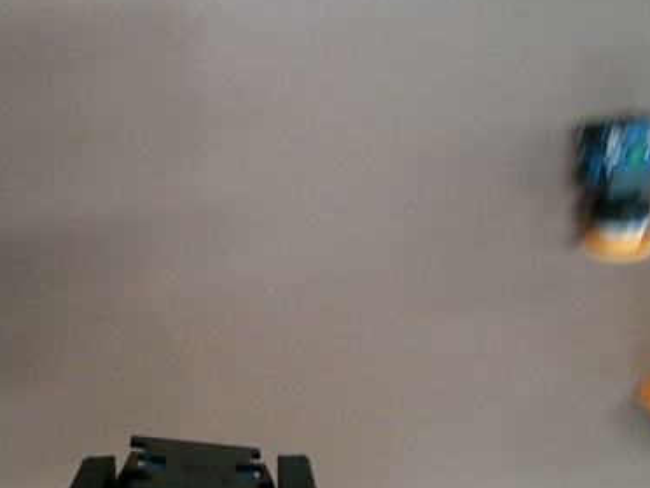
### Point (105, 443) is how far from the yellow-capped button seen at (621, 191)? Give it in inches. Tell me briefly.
Around 13.3 inches.

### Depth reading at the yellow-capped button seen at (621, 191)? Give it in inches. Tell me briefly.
The camera is 15.6 inches from the yellow-capped button seen at (621, 191).

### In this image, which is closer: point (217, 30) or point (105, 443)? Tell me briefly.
Point (217, 30), by the look of it.

